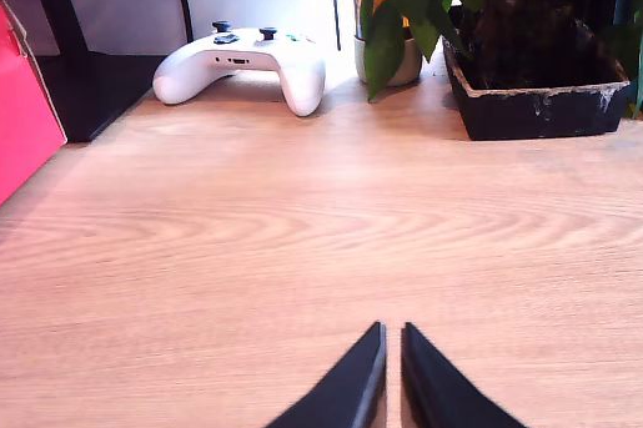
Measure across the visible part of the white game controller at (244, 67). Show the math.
True span: about 15.1 cm
Edge pixels: (163, 60), (325, 74)
Span in pixels = sqrt((325 - 163)^2 + (74 - 60)^2) = 163 px
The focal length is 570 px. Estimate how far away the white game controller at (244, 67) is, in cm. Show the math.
Depth = focal length * true span / span in pixels = 570 * 15.1 / 163 = 52.8 cm
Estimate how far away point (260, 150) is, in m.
0.444
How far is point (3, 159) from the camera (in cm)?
38.2
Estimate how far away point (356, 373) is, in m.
0.102
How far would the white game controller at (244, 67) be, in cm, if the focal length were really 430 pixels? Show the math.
Depth = focal length * true span / span in pixels = 430 * 15.1 / 163 = 39.8 cm
